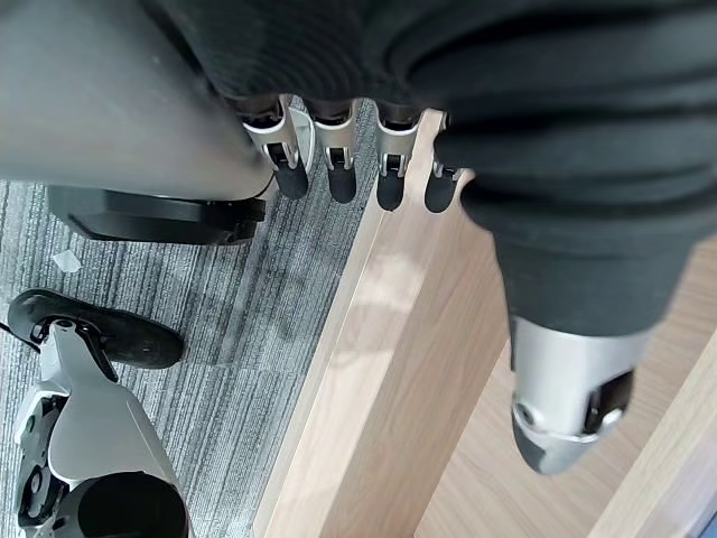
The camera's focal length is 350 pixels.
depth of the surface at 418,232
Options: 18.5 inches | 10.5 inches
18.5 inches
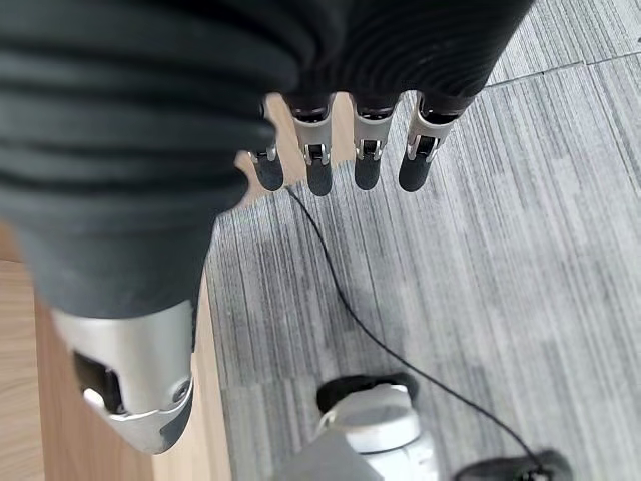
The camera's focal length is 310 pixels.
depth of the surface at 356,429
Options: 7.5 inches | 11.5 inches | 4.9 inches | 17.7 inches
11.5 inches
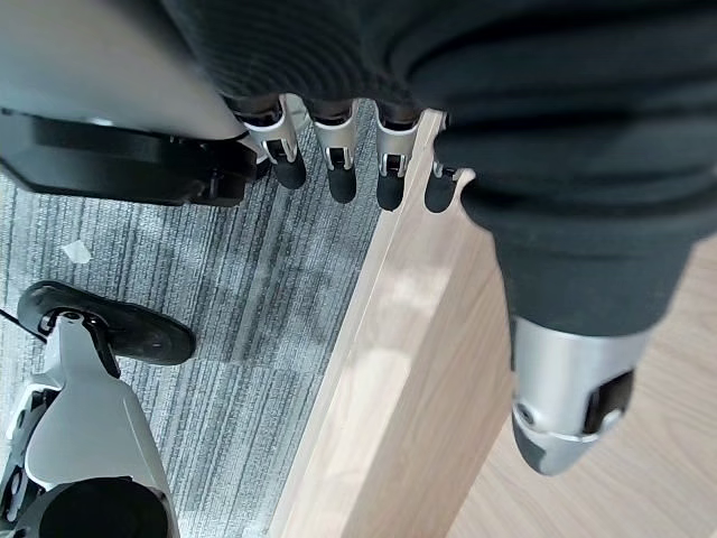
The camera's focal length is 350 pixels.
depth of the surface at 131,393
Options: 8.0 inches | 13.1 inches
13.1 inches
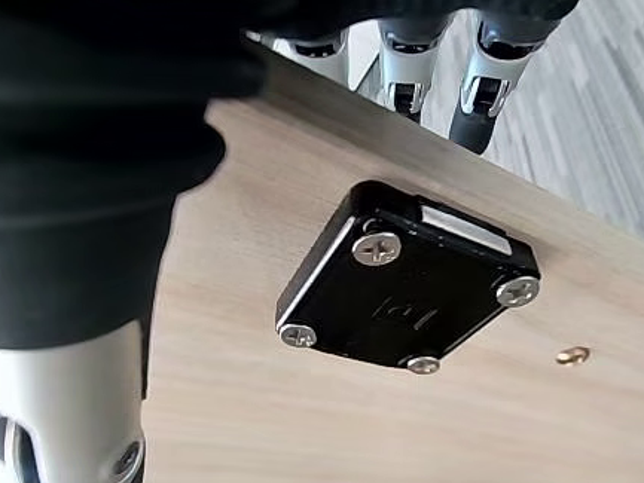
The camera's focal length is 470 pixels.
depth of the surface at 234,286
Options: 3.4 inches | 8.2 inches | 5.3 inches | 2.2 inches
5.3 inches
